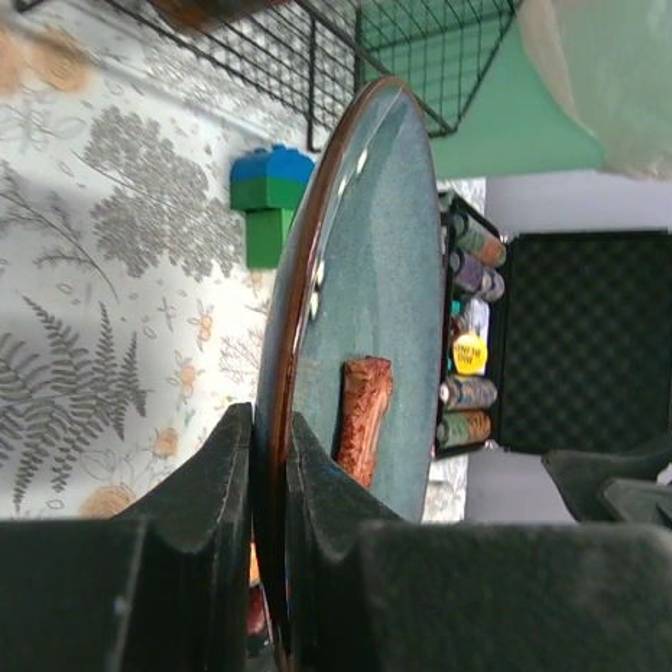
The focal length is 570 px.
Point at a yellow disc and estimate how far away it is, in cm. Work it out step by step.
Pixel: (470, 353)
Edges: (469, 334), (469, 375)
Size in pixels = 375 - 334 = 41 px
Real size ≈ 5.0 cm
Distance from the camera = focal length · real size / size in pixels = 570 · 5.0 / 41 = 69.5 cm
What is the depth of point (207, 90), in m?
0.36
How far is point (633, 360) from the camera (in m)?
0.70
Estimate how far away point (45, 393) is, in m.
0.28
